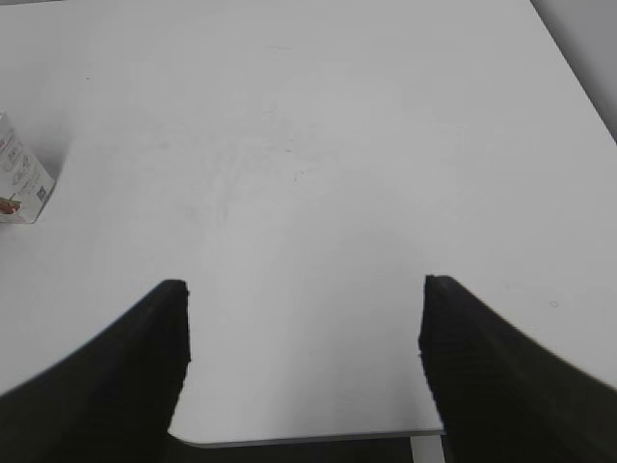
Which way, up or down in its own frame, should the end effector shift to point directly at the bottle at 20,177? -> down
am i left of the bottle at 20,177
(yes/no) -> no
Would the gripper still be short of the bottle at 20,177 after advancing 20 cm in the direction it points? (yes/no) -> yes
